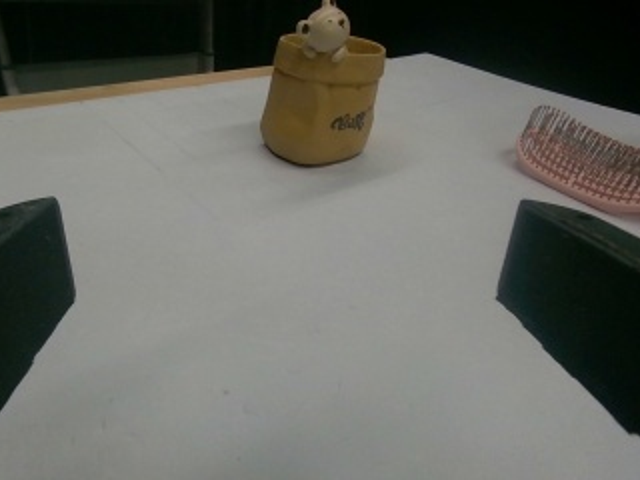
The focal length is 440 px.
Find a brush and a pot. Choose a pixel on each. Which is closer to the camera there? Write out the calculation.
Brush: at (605, 159), depth ≈ 32.2 cm
Pot: at (323, 99), depth ≈ 28.8 cm
Comparison: 28.8 < 32.2
Closer to the camera: pot
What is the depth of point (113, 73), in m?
1.69
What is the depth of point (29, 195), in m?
0.26
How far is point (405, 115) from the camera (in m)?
0.43
